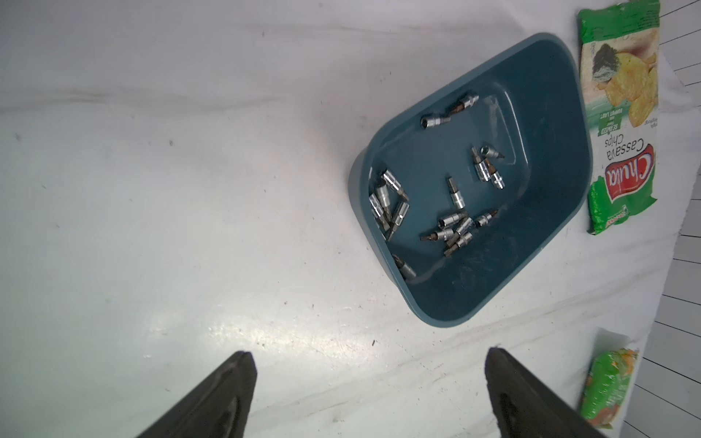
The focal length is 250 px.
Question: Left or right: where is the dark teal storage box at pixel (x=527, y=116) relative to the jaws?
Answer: It's right for the dark teal storage box at pixel (x=527, y=116).

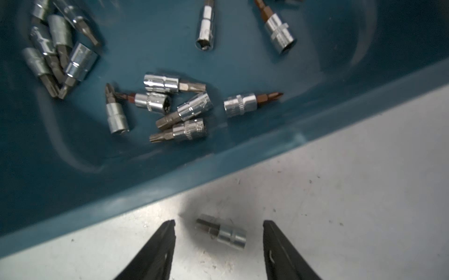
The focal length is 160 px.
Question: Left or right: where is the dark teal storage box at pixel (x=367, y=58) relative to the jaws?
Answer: It's right for the dark teal storage box at pixel (x=367, y=58).

